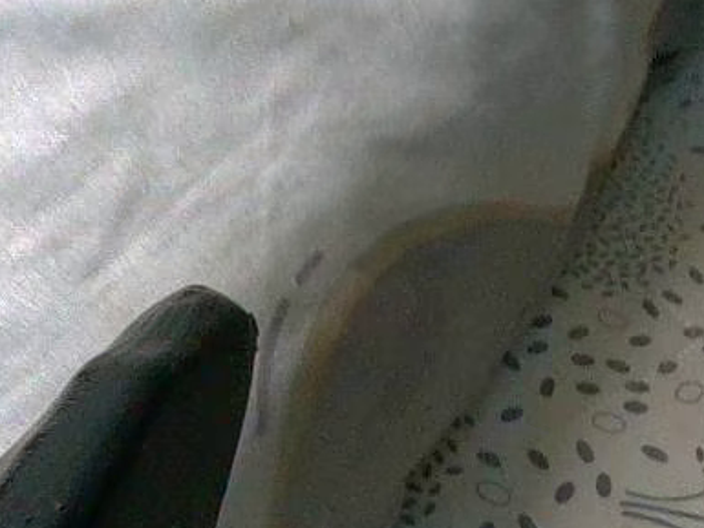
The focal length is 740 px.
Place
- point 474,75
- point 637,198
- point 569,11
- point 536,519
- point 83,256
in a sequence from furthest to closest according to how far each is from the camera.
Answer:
point 637,198 → point 536,519 → point 569,11 → point 474,75 → point 83,256

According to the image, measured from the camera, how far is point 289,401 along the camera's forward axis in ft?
0.49

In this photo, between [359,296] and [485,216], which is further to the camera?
[485,216]

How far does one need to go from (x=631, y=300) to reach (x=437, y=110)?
0.530 ft

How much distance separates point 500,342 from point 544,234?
0.04m

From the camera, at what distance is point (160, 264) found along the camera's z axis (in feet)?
0.48

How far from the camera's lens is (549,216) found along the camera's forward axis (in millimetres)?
236

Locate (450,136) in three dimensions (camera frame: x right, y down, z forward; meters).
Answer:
(0.024, -0.031, 0.179)

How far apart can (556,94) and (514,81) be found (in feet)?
0.07

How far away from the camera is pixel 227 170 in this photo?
0.15 m

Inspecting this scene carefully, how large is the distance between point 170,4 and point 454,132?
0.223 feet

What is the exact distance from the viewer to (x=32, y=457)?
2.60 inches

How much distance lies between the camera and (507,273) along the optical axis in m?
0.23

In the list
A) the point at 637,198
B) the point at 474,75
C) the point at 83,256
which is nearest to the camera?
the point at 83,256

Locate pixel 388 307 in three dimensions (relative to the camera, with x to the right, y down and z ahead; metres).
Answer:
(0.009, 0.010, 0.173)

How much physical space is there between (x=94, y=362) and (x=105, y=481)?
20 millimetres

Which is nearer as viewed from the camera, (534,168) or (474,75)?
(474,75)

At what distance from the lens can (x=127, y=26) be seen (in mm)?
157

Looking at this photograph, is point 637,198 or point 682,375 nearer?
point 682,375

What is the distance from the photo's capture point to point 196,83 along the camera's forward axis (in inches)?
6.16

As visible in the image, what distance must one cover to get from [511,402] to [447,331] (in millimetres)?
86

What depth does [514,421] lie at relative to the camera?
0.27 m

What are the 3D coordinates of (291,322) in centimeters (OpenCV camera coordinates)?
(-1.2, 1.2, 15.1)
